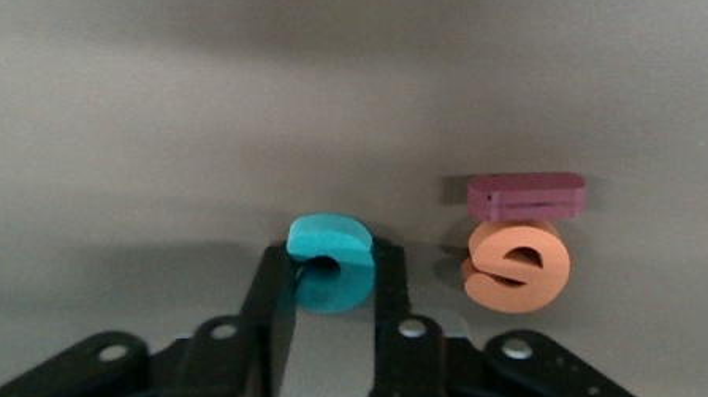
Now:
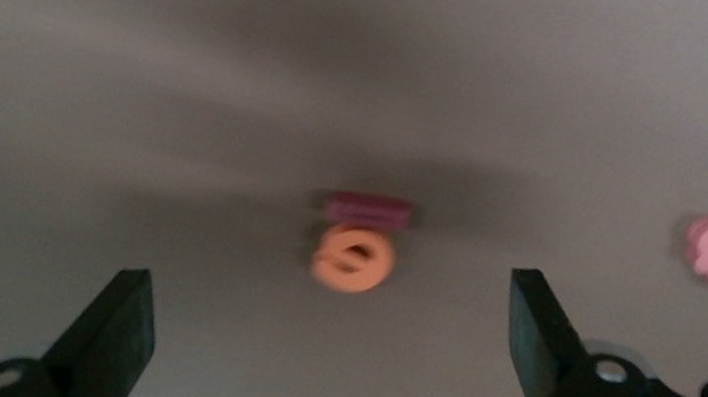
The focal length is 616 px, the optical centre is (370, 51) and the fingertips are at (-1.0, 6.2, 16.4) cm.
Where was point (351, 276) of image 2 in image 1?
[519, 291]
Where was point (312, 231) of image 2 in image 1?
[455, 235]
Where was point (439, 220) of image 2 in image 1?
[625, 196]
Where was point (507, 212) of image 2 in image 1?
out of view
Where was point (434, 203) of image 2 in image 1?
[615, 172]
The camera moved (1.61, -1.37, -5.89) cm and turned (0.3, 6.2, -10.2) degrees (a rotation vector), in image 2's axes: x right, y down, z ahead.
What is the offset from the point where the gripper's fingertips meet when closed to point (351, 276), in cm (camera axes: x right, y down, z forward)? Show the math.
Match in image 1: (519, 291)
Lens distortion: small
Without the rotation = (519, 291) rotated by (-0.3, -6.2, 10.2) degrees = (406, 307)
Parallax in x = 406 - 351 = 55 px
Pixels from centre = 406 - 370 = 36 px
Depth = (focal length · move right - pixels from centre · move ahead) / parallax = (616 · 1.61 - 36 · (-5.89)) / 55 = (991.76 - (-212.04)) / 55 = 1203.8 / 55 = 21.9 cm
Right of the camera = (x - centre x) · depth / focal length = (351 - 370) · 21.9 / 616 = -0.7 cm
Down from the camera = (y - centre y) · depth / focal length = (276 - 51) · 21.9 / 616 = 8.0 cm
From the fingertips = (right, down, depth) - fingertips = (-0.7, 8.0, 21.9) - (-1.0, 6.2, 16.4) = (0.3, 1.8, 5.5) cm
Between the fingers? no
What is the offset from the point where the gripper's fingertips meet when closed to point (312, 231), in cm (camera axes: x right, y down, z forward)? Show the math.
Match in image 1: (455, 235)
Lens distortion: small
Without the rotation = (455, 235) rotated by (-0.3, -6.2, 10.2) degrees = (354, 244)
Parallax in x = 354 - 312 = 42 px
Pixels from centre = 354 - 370 = -16 px
Depth = (focal length · move right - pixels from centre · move ahead) / parallax = (616 · 1.61 - (-16) · (-5.89)) / 42 = (991.76 - 94.24) / 42 = 897.52 / 42 = 21.4 cm
Right of the camera = (x - centre x) · depth / focal length = (312 - 370) · 21.4 / 616 = -2.0 cm
Down from the camera = (y - centre y) · depth / focal length = (231 - 51) · 21.4 / 616 = 6.3 cm
From the fingertips = (right, down, depth) - fingertips = (-2.0, 6.3, 21.4) - (-1.0, 6.2, 16.4) = (-1.0, 0.1, 5.0) cm
Between the fingers? no
